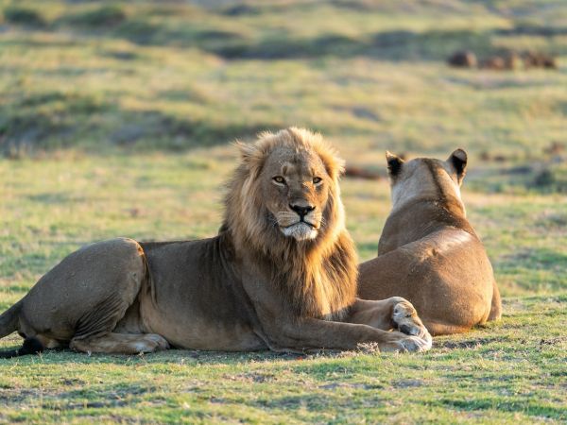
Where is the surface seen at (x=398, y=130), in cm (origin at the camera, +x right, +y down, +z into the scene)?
(341, -243, 6019)

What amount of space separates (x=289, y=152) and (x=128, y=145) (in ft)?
135

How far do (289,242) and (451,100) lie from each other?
54430 millimetres

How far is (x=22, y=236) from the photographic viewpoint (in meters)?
30.6

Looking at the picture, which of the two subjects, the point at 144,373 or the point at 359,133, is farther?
the point at 359,133

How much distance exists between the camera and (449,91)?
74562 mm

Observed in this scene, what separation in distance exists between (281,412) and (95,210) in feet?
81.6

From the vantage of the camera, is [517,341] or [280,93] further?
[280,93]

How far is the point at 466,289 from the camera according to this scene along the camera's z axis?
1783cm

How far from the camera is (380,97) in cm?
6956

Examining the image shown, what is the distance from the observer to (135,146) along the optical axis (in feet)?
187

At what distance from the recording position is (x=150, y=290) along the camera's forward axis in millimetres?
17484

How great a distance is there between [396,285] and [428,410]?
5853 millimetres

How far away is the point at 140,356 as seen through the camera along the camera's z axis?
53.9ft

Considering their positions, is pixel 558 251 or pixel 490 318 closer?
pixel 490 318

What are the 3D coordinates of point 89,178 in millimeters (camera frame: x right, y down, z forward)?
(-4266, -737, 44562)

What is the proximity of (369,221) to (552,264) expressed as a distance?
31.5ft

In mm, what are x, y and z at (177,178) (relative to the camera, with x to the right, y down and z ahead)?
(-2401, -758, 45812)

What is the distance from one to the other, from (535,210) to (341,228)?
2027cm

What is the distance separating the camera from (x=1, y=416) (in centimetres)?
1187

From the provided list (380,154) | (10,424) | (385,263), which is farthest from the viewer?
(380,154)

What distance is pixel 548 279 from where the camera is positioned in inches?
1052

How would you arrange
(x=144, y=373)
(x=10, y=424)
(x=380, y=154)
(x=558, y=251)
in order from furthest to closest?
(x=380, y=154) → (x=558, y=251) → (x=144, y=373) → (x=10, y=424)
